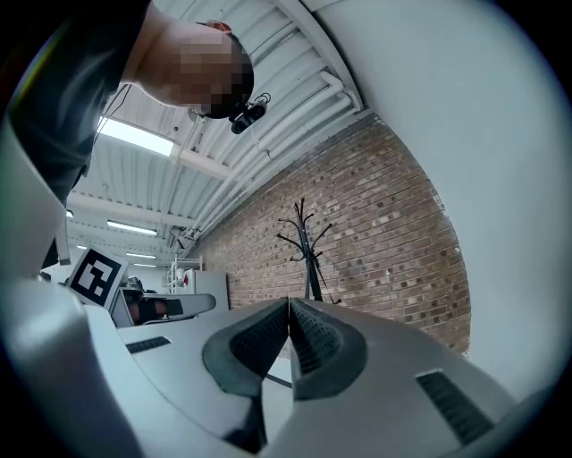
[INFO] point <169, 169> z-depth (centimetres): 159.6
[INFO] measured depth of the coat rack at <307, 250> (centimetres): 85.3
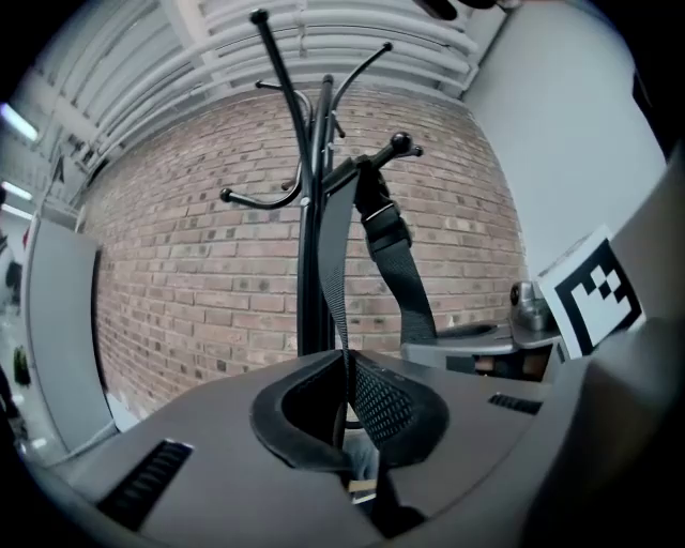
[INFO] the coat rack at <311, 272> z-depth (centimetres): 17.2
[INFO] measured depth of point <458, 245> (centimetres): 51.8
